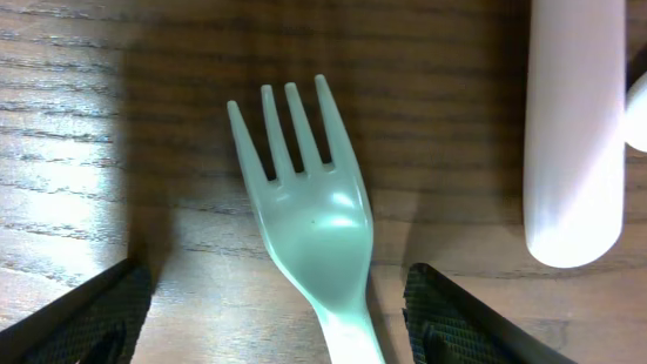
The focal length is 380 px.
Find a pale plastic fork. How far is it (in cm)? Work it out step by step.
Location: (309, 204)
Opposite edges: (264, 241), (370, 210)
Size in pixels = sqrt((370 - 264)**2 + (241 - 210)**2) = 110 px
Real size ~ 2.5 cm
Distance from the camera = focal length * real size / size in pixels = 380 * 2.5 / 110 = 8.6 cm
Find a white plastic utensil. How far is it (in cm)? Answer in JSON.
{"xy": [573, 194], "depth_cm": 8.6}
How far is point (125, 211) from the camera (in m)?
0.089
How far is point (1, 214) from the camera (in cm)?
8.7
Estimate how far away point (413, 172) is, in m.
0.089
